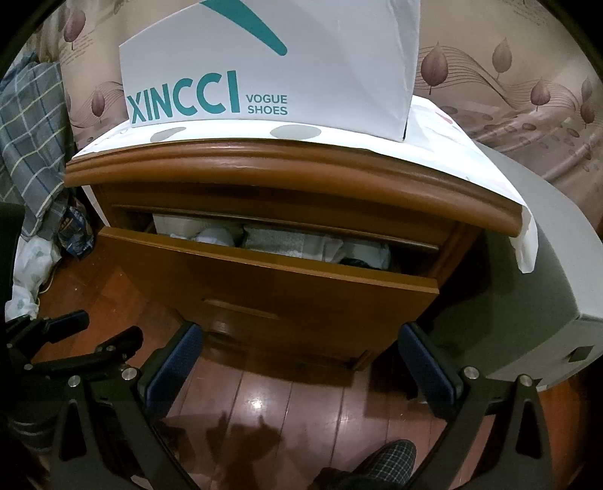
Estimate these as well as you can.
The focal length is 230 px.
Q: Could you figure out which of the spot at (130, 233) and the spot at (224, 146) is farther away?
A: spot at (130, 233)
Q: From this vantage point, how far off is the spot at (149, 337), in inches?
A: 23.7
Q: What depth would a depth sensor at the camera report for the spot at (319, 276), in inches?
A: 8.1
